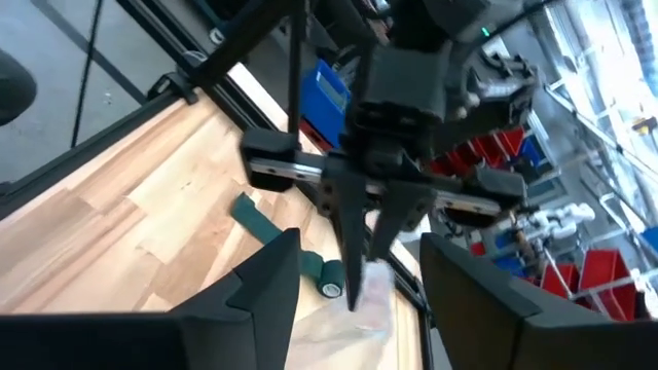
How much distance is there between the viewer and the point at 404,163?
212mm

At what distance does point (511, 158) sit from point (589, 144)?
3.145 ft

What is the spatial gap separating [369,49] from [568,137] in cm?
509.5

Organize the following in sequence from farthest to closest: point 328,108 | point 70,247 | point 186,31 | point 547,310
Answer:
point 328,108 → point 186,31 → point 70,247 → point 547,310

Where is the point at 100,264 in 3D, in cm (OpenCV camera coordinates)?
(-22.8, 7.7, 32.5)

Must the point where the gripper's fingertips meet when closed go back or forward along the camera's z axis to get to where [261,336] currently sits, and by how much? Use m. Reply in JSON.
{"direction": "back", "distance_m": 0.045}

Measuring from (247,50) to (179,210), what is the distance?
0.28m

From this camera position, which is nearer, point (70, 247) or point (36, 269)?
point (36, 269)

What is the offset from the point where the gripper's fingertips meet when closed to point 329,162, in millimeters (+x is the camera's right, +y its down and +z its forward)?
(-11, -34, 101)

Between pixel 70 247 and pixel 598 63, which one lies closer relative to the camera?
pixel 70 247

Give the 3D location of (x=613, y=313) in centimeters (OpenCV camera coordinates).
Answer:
(220.5, 99.4, 255.8)

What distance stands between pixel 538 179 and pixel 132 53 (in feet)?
14.88

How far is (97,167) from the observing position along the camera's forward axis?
1.210 feet

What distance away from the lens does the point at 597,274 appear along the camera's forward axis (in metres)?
2.56

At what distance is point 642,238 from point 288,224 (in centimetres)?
313.0

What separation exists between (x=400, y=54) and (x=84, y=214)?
1.132 ft

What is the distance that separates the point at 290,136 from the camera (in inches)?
8.40

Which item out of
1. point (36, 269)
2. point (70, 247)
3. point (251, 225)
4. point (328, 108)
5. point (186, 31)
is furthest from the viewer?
point (328, 108)

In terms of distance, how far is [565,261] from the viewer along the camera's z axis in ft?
9.51

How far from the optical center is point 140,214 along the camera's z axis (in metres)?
0.38

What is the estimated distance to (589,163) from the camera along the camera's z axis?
4.09 m

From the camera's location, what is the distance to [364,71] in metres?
0.17

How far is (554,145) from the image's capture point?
169.15 inches

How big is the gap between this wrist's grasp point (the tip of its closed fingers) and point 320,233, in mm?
557

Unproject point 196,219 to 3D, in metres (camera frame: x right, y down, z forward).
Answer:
(-0.179, 0.044, 0.443)

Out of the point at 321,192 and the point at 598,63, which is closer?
the point at 321,192

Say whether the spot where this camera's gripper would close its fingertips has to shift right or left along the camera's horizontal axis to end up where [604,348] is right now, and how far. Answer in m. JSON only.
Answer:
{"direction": "right", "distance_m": 0.025}
